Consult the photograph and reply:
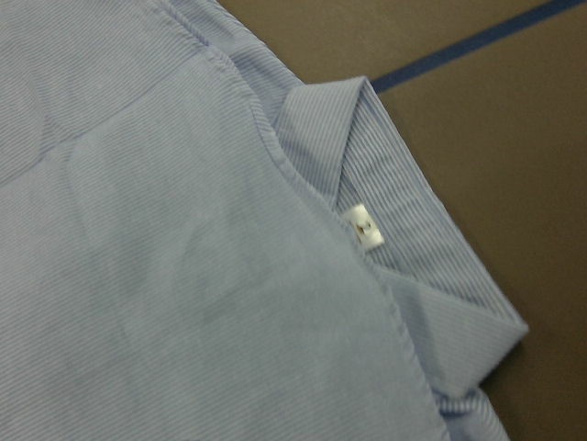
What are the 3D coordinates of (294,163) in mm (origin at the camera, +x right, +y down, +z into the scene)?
(0, -32, 246)

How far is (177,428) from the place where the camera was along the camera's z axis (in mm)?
228

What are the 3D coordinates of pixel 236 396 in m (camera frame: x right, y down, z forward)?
(-0.031, 0.094, 0.225)

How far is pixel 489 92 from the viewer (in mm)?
242

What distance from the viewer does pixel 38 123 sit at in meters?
0.293

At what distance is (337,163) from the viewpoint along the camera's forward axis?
24.1 cm

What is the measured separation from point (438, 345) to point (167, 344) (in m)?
0.147

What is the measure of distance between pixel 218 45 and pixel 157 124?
0.066 m

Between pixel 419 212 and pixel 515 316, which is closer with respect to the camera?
pixel 515 316

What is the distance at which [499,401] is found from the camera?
20.7cm

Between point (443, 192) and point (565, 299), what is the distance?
0.080 meters

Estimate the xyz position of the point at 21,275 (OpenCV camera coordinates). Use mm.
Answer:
(-169, 35, 261)

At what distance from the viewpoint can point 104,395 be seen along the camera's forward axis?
0.791 ft

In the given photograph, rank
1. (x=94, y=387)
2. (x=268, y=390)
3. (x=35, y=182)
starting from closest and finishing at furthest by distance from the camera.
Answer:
(x=268, y=390) → (x=94, y=387) → (x=35, y=182)

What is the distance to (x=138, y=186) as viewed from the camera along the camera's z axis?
0.261m

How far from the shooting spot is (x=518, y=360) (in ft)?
0.687

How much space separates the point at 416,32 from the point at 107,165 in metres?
0.210

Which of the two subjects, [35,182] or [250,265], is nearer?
[250,265]

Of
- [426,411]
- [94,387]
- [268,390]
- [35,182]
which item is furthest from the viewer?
[35,182]

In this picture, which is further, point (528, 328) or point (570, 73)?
point (570, 73)

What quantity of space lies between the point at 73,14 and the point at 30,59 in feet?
0.151

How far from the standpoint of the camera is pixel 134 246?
25.0 cm

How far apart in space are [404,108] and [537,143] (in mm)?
74
